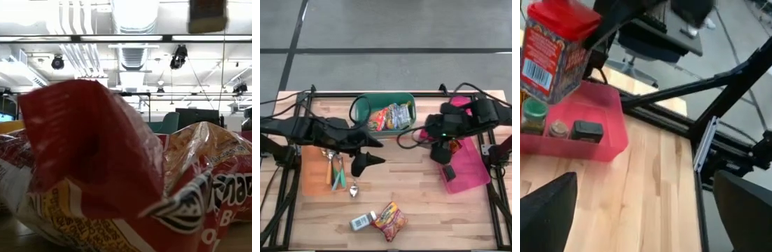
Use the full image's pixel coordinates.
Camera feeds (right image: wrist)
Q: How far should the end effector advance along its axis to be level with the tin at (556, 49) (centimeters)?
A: 11.8 centimeters forward.
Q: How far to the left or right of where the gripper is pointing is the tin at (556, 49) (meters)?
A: Just about 0.067 meters to the left.
